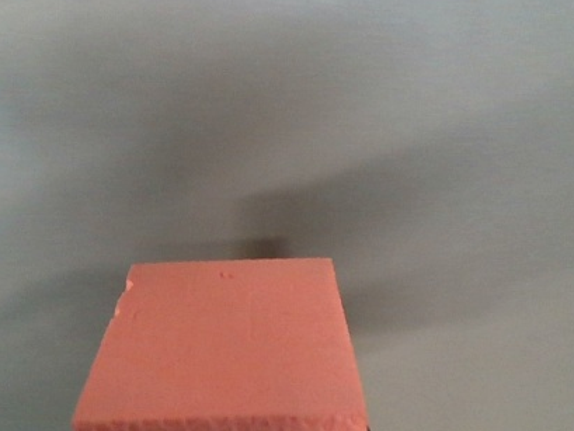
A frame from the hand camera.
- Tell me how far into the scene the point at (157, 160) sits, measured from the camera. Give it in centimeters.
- Looks like 18.9 cm.
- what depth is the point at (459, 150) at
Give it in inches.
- About 7.5 in.
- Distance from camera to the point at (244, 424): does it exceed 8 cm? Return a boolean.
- True
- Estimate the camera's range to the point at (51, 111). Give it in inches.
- I'd estimate 7.2 in.
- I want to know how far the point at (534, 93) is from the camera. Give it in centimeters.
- The depth is 18.3 cm.
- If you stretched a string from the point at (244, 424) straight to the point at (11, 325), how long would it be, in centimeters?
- Just about 14.6 cm.
